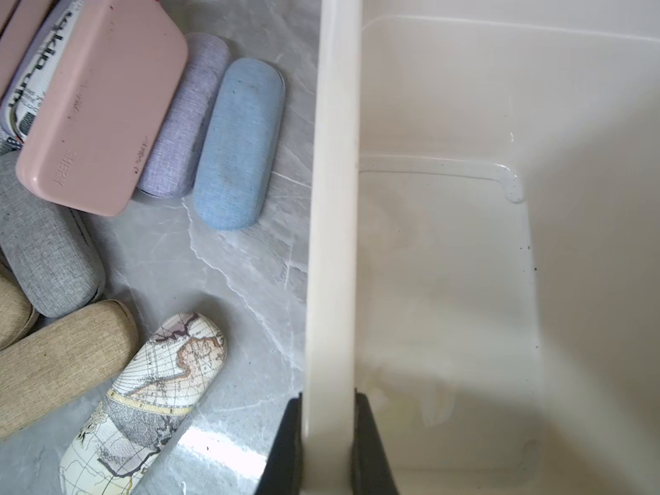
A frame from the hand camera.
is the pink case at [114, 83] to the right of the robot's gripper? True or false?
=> False
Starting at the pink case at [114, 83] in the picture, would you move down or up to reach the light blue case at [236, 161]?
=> down
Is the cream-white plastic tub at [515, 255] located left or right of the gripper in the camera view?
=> right
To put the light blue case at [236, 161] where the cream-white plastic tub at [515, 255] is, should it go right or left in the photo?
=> right
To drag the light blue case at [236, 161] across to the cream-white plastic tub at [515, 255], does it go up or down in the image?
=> down
